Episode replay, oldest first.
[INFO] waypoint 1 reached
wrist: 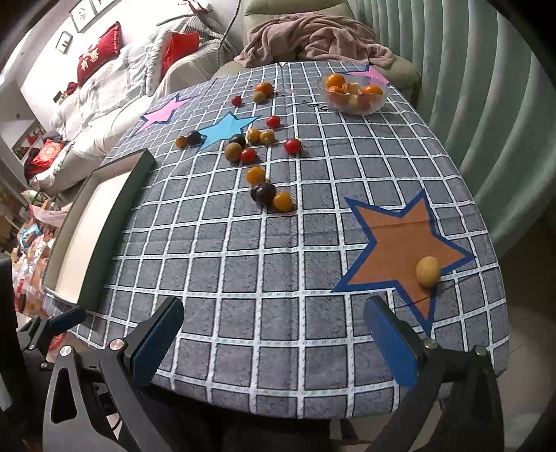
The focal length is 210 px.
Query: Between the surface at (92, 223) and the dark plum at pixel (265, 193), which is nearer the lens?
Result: dark plum at pixel (265, 193)
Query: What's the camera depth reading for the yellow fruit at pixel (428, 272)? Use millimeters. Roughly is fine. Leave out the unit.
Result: 146
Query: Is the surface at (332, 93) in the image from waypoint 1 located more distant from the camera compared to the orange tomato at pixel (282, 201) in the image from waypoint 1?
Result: Yep
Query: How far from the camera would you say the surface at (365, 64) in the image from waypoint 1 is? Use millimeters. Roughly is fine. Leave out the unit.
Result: 439
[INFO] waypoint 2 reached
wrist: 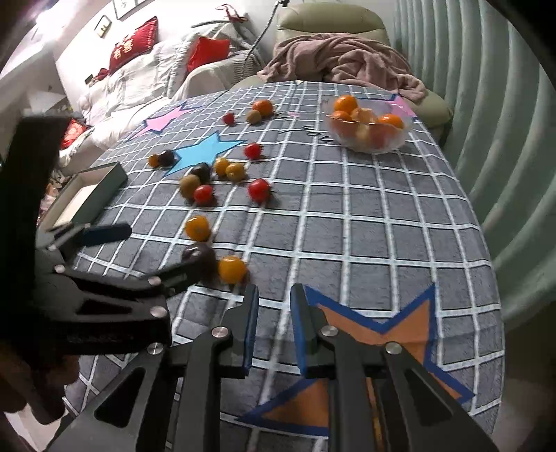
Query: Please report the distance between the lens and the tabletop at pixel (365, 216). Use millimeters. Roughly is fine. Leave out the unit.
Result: 180
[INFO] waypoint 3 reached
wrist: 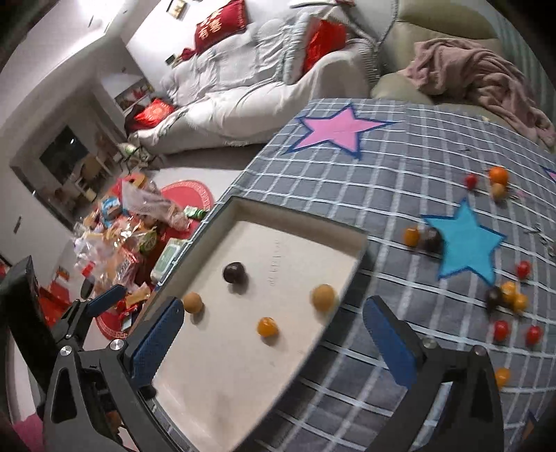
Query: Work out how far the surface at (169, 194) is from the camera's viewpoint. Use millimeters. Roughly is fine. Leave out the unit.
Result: 908
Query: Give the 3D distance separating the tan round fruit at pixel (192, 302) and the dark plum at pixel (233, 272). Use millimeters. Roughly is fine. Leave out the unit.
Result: 66
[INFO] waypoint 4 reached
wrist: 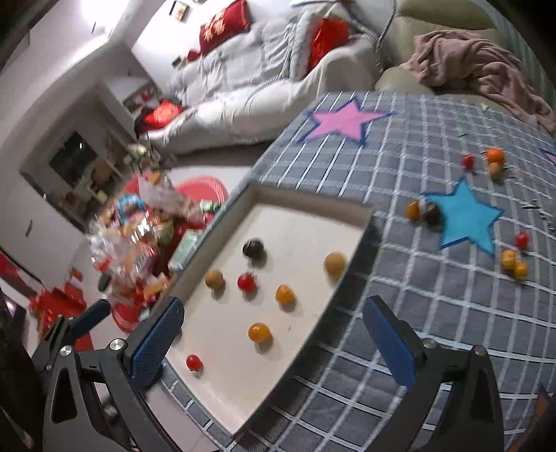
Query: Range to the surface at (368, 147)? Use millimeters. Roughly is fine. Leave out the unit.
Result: 324
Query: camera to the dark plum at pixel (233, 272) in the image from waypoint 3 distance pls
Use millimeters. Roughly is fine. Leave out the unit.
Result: 245
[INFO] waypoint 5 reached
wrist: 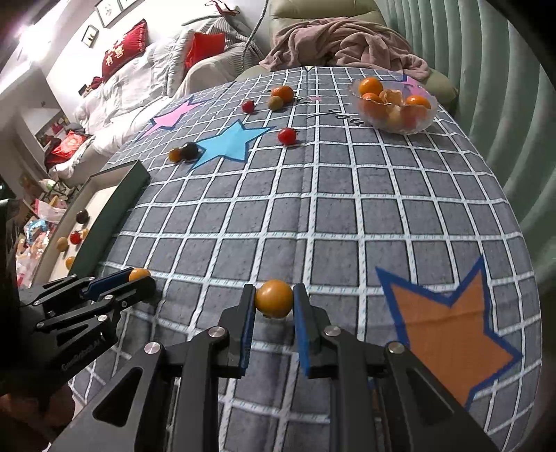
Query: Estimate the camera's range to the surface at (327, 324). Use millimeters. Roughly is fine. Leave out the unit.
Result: 81
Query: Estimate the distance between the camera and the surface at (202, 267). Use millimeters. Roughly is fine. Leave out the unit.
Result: 170
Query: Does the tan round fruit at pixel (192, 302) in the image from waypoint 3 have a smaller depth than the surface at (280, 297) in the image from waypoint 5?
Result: Nope
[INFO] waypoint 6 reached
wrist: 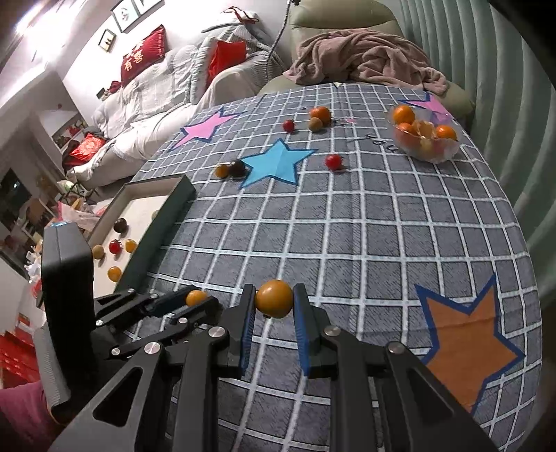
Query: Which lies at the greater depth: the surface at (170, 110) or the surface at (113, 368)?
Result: surface at (170, 110)
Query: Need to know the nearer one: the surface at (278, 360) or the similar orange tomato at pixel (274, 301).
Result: similar orange tomato at pixel (274, 301)
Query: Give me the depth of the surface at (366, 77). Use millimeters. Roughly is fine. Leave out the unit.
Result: 632
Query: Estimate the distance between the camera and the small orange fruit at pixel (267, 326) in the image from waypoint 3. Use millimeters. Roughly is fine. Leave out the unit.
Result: 198
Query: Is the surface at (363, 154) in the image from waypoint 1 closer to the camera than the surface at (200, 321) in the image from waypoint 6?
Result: Nope
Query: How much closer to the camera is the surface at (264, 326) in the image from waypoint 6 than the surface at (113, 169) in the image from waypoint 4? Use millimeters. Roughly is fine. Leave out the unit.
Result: 3483
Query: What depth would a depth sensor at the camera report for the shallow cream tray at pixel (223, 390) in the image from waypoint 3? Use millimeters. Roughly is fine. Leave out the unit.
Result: 186
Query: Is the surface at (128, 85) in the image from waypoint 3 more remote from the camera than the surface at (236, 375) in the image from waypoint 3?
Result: Yep
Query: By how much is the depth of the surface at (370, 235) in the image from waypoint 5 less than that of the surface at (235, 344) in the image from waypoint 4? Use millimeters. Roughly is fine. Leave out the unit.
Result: 77
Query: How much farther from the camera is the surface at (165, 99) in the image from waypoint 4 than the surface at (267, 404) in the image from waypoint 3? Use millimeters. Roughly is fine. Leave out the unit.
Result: 1950
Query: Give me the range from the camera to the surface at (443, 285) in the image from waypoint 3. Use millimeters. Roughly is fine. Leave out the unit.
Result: 166
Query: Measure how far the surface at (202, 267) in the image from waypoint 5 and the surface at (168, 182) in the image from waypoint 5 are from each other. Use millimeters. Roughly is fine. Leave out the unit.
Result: 155
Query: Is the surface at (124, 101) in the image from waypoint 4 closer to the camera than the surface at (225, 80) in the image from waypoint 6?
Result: Nope
